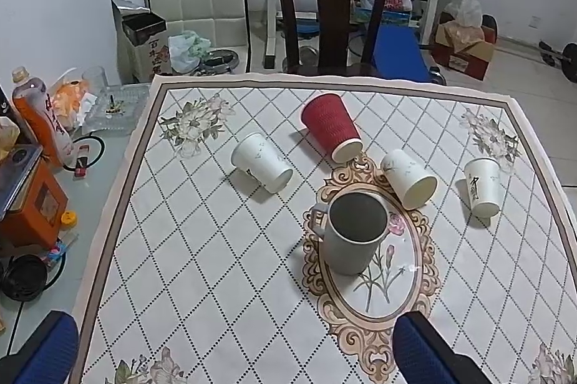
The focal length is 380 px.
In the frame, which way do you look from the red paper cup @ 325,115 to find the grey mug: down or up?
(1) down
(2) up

1

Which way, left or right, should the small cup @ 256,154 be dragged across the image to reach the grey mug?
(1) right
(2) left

1

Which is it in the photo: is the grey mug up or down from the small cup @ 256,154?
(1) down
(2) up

1

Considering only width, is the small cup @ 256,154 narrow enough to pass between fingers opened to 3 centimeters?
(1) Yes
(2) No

2

